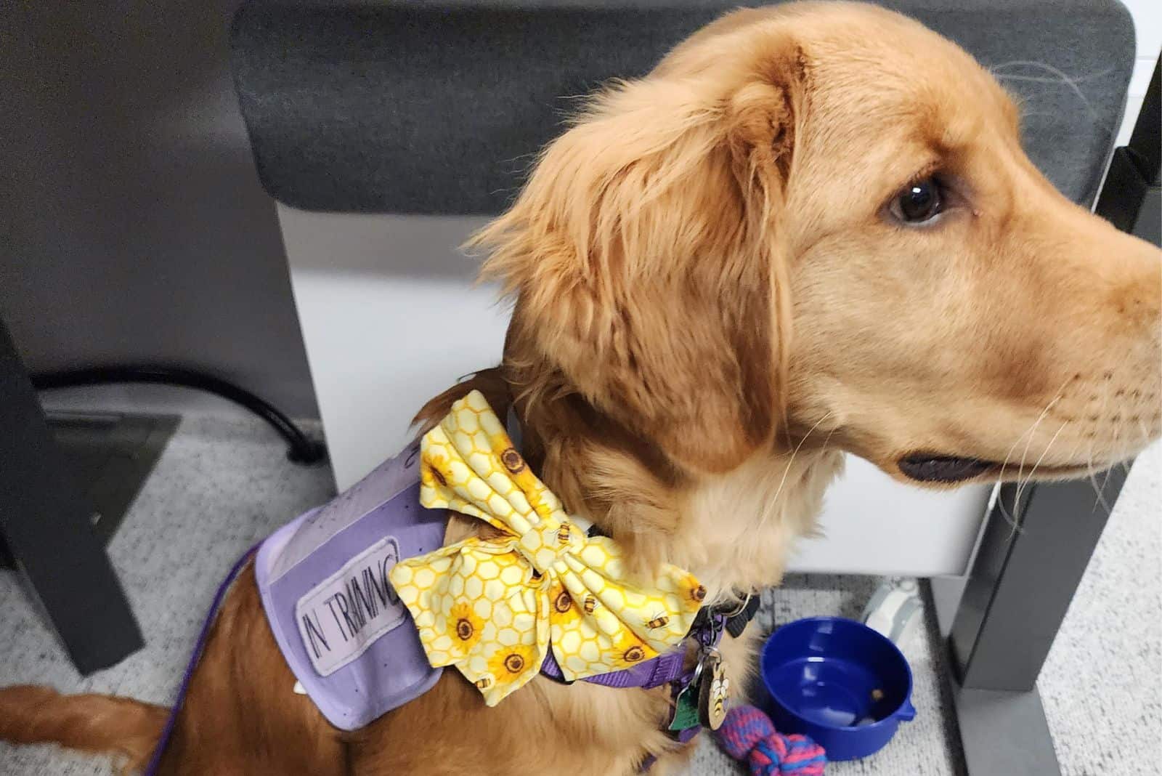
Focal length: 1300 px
Estimate the distance between the camera and the yellow bow tie at (526, 572). Report lengths in metres. Round it. Answer in JSON.
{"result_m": 0.62}

Now find how far the dog tag at (712, 692) is from the blue plastic dog bowl at (837, 684). Report lengths in metres. Round it. Answer in JSON.
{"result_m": 0.29}

How much distance separates the camera from the dog tag at (712, 692) (metres)? Round it. Answer in JSON.
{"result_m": 0.69}

Distance from camera to the blue plastic dog bowl at (837, 684): does it exceed 1.7 m? Answer in JSON.
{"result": false}

Am I right that the spot at (948, 450) is closer to the camera than the spot at (255, 260), or not? Answer in JSON.
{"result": true}

